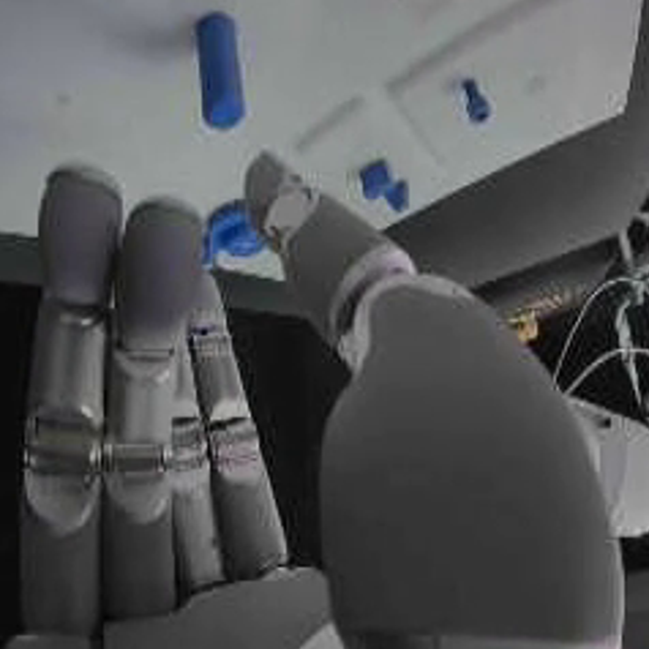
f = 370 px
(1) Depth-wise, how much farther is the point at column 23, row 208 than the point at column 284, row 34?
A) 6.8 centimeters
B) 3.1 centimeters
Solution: B)
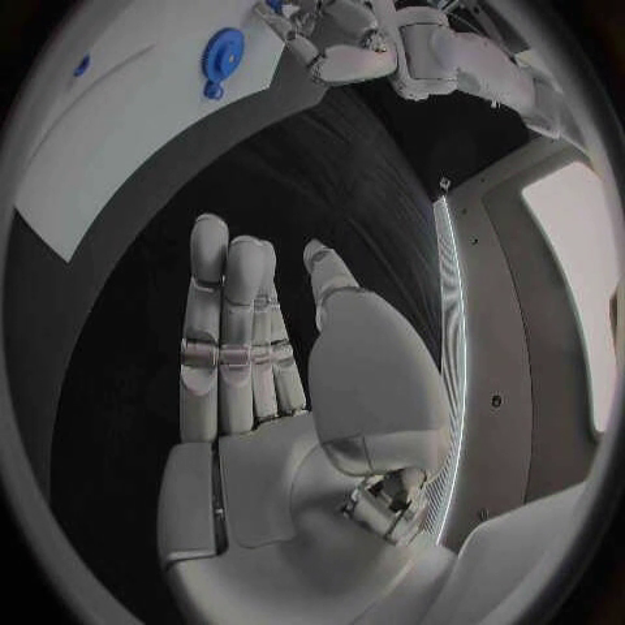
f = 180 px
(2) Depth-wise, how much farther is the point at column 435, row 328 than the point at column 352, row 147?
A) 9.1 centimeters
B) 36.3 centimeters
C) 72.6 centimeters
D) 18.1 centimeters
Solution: B)
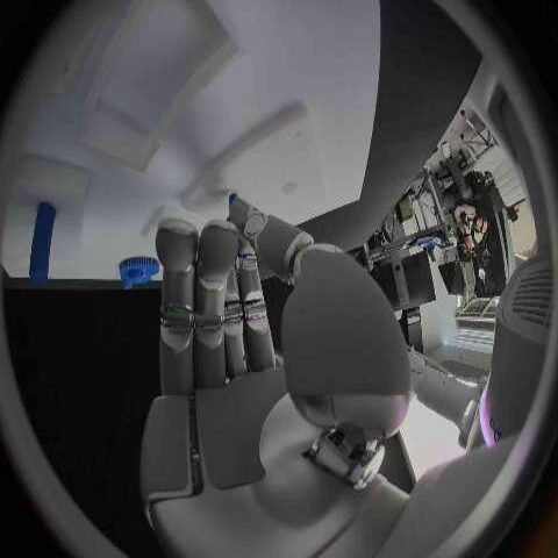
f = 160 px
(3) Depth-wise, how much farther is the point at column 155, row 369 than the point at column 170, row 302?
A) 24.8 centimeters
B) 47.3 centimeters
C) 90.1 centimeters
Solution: B)
